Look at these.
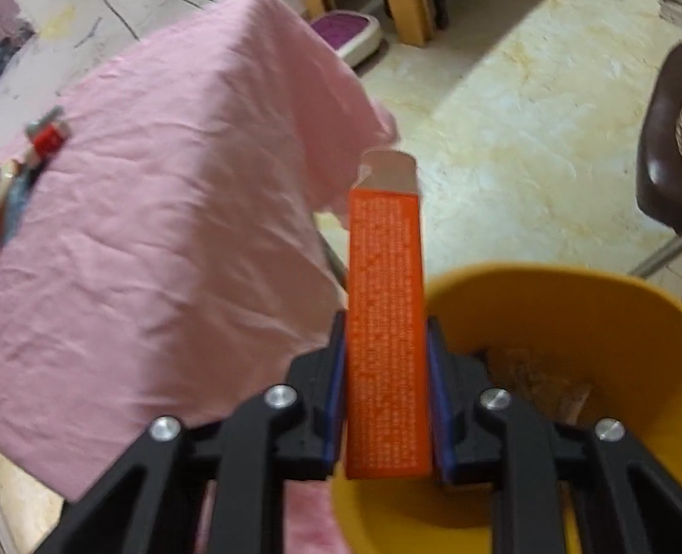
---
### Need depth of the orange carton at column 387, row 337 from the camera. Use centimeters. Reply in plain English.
Maybe 10.7 centimetres.

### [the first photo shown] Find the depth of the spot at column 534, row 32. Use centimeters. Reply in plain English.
111.0 centimetres or so.

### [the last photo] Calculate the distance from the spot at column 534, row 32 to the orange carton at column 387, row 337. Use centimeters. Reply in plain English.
The distance is about 156.9 centimetres.

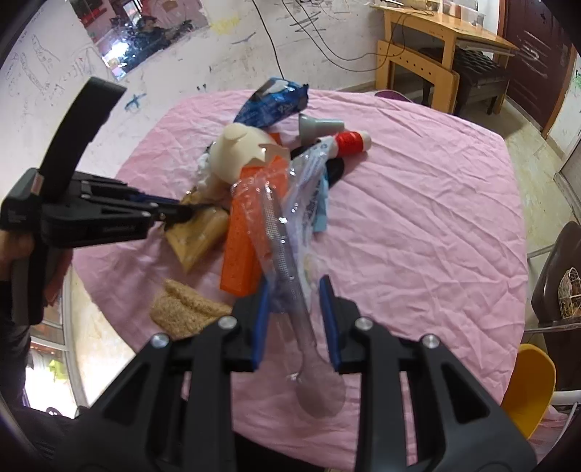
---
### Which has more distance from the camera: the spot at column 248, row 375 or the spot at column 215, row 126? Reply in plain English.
The spot at column 215, row 126 lies farther out.

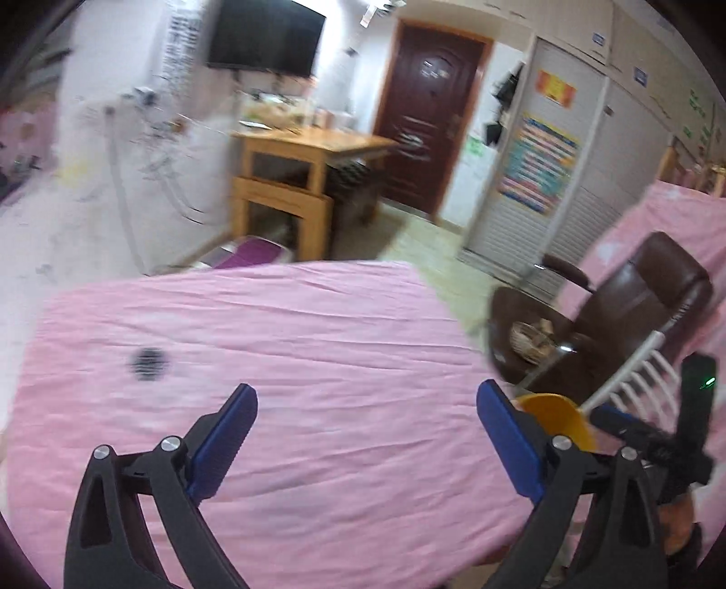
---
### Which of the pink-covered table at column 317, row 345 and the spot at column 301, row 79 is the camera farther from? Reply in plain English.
That would be the spot at column 301, row 79.

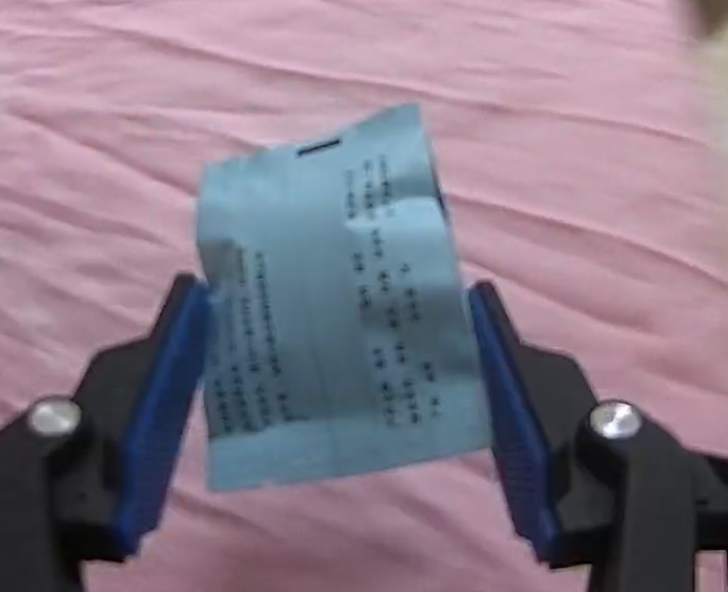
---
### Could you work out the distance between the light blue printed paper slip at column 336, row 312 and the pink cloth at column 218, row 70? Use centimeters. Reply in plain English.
Looks like 16.8 centimetres.

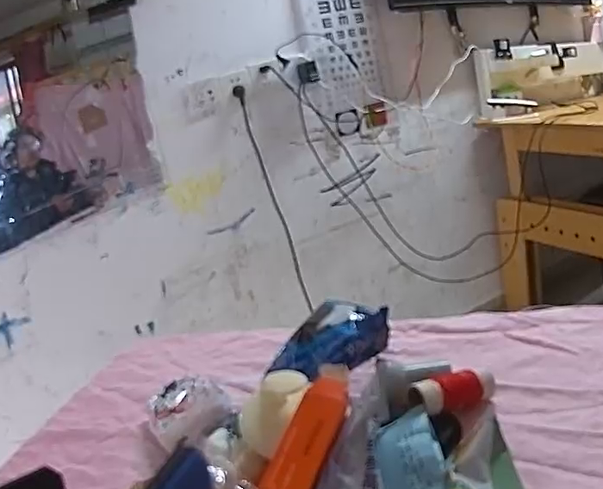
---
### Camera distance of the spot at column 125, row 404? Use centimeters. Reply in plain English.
The spot at column 125, row 404 sits about 43.1 centimetres away.

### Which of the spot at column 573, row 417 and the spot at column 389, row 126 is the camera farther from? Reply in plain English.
The spot at column 389, row 126 is further.

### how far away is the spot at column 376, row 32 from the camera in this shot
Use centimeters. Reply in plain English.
It's about 149.5 centimetres away.

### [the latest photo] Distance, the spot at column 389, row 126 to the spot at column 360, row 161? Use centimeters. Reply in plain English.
That's roughly 14.4 centimetres.

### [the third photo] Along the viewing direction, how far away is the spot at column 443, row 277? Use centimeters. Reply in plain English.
191.1 centimetres from the camera.

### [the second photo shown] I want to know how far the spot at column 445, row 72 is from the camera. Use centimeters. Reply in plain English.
It's roughly 77.4 centimetres from the lens.

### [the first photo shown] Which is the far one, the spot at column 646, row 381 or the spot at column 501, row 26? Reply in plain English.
That's the spot at column 501, row 26.

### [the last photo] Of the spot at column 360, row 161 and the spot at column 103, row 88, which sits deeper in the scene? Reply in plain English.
The spot at column 360, row 161, by depth.

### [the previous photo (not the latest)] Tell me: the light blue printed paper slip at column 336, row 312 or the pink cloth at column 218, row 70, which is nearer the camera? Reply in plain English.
The light blue printed paper slip is closer.

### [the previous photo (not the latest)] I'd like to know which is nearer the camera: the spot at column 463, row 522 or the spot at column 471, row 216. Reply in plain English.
The spot at column 463, row 522 is the nearer one.

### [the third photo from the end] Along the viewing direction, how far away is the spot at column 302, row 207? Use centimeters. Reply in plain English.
Looks like 138.5 centimetres.

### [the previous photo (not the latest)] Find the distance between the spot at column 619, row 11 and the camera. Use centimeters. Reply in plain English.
Looks like 22.8 centimetres.

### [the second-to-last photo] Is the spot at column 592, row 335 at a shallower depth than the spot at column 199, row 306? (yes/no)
No.

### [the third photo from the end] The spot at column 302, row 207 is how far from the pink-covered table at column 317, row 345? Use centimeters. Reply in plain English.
About 128.4 centimetres apart.

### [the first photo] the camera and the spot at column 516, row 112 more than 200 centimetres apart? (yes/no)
No.

